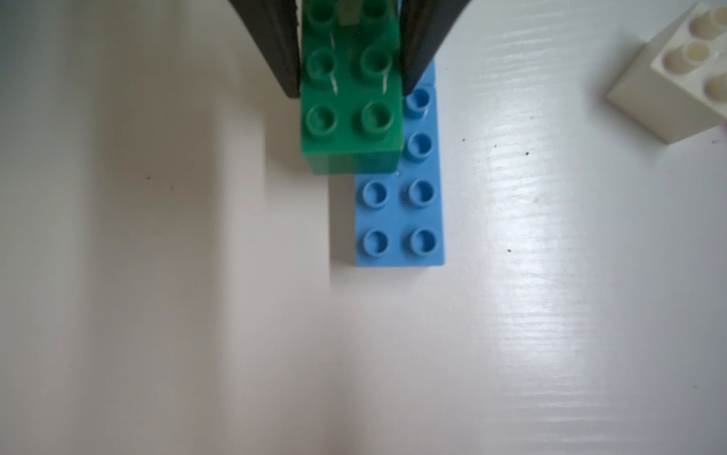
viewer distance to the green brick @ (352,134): 0.081 meters
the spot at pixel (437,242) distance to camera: 0.093 meters
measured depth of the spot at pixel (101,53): 0.139 meters
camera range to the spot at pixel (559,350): 0.105 meters
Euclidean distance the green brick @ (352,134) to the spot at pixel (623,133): 0.118 meters
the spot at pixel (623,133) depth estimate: 0.114 meters
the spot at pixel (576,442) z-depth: 0.101 meters
